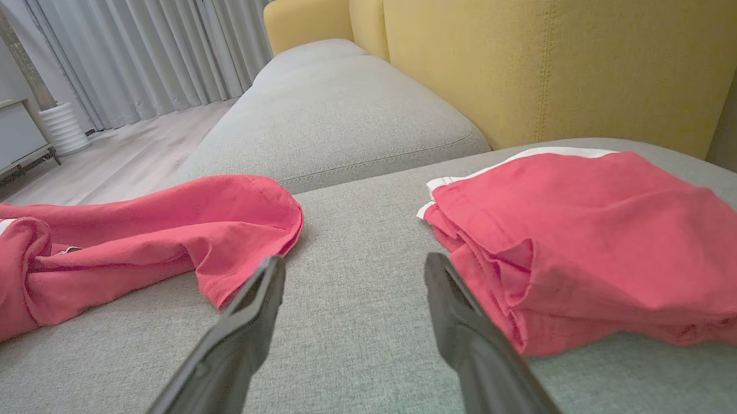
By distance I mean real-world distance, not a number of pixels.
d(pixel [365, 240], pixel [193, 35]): 354.7 centimeters
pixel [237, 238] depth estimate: 25.0 centimeters
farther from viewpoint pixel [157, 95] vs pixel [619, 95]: pixel [157, 95]
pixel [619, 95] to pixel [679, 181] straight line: 31.1 centimeters
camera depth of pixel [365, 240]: 26.8 centimeters
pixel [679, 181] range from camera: 22.5 centimeters
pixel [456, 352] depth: 8.6 centimeters
